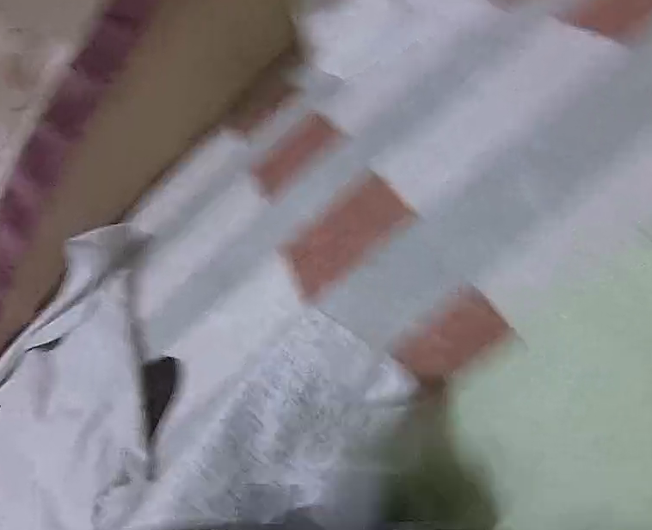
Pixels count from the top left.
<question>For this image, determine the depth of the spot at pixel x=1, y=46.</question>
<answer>That's 53.4 cm.</answer>
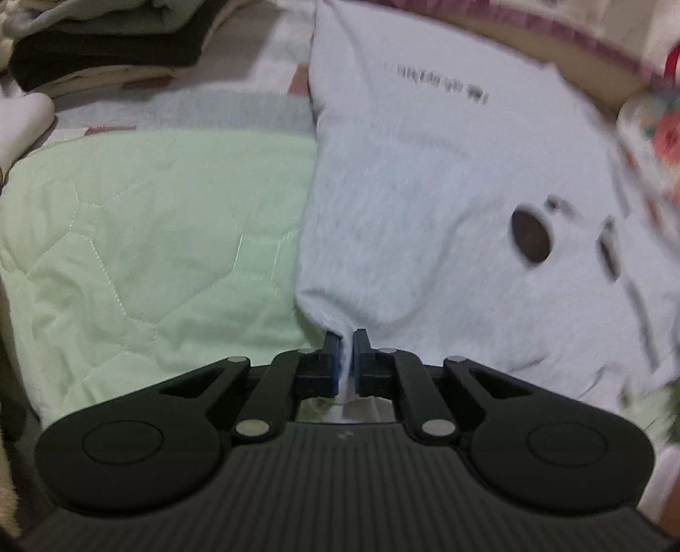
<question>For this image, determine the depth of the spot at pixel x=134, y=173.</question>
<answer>That's 18.6 cm.</answer>
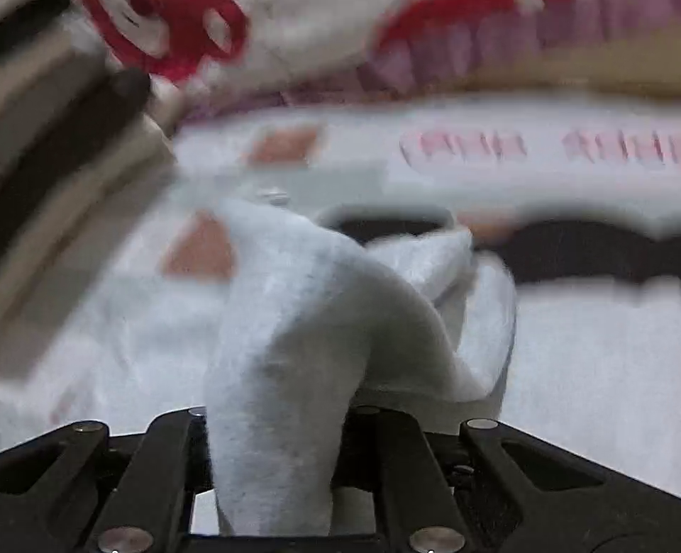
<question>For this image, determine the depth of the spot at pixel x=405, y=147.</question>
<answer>That's 40.5 cm.</answer>
